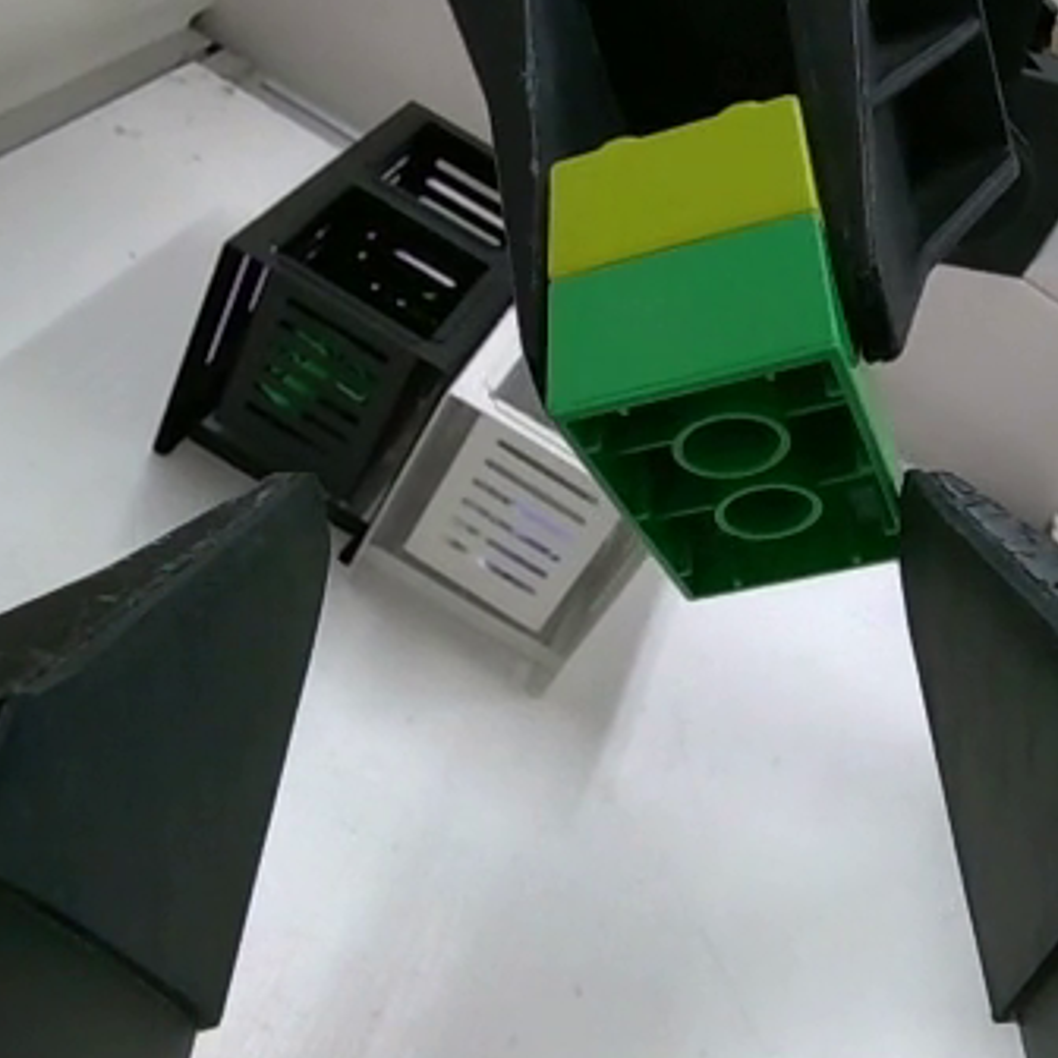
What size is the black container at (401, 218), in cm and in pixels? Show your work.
Physical size: about 20.8 cm
Edge pixels: (243, 468), (460, 132)
Apparent size = sqrt((460 - 243)^2 + (468 - 132)^2) = 400 px
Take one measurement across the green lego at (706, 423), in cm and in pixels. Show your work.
Physical size: about 3.2 cm
Edge pixels: (586, 457), (862, 381)
Apparent size = sqrt((862 - 586)^2 + (457 - 381)^2) = 286 px
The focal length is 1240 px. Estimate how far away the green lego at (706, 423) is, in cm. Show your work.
Depth = focal length * physical size / apparent size = 1240 * 3.2 / 286 = 13.9 cm
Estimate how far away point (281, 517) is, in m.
0.137
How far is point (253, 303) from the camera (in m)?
0.539
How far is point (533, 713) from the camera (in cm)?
57.1
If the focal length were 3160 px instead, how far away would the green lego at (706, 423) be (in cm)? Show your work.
Depth = focal length * physical size / apparent size = 3160 * 3.2 / 286 = 35.4 cm
